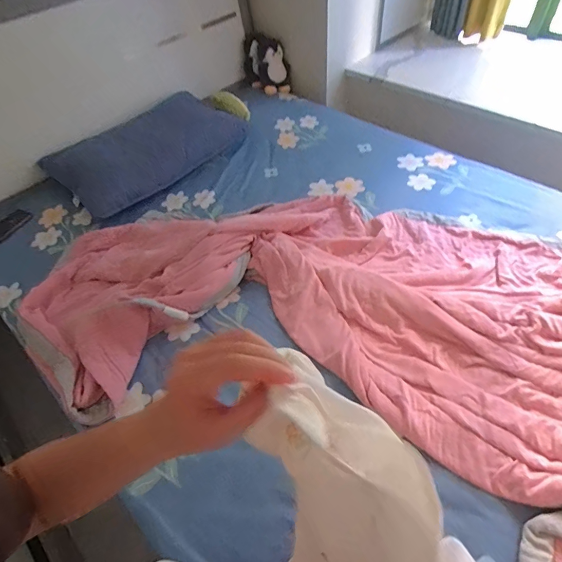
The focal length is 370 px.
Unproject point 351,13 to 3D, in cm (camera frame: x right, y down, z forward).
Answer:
(29.3, -111.1, 154.8)

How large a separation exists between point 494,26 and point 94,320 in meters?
2.004

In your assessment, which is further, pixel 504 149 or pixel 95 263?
pixel 504 149

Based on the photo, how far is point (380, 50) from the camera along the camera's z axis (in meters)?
1.748

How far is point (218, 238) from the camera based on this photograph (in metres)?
1.046

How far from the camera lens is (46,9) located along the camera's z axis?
1.245 meters

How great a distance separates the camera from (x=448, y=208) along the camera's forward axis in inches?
46.65

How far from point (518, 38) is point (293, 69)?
1.020 metres

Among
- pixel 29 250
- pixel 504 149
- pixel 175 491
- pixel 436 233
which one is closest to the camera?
pixel 175 491

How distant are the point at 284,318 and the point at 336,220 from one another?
415 millimetres

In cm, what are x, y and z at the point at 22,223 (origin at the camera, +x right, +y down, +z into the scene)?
(-92.5, -20.7, 133.1)

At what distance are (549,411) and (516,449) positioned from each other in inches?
4.81

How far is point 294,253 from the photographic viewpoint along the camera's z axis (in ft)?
3.457

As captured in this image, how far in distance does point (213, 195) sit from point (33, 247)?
25.41 inches

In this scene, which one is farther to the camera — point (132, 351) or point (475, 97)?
point (475, 97)

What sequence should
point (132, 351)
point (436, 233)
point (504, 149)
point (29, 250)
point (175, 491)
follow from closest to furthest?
point (175, 491)
point (132, 351)
point (436, 233)
point (29, 250)
point (504, 149)

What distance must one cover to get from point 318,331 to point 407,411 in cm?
27.6

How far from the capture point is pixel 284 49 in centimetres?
168.9

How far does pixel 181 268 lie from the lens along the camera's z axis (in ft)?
3.315

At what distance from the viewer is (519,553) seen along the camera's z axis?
0.639 meters

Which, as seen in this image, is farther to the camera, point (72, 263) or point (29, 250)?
point (29, 250)

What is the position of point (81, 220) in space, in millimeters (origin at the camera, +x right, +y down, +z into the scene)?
(-715, -216, 1335)

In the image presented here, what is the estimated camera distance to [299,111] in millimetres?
1589
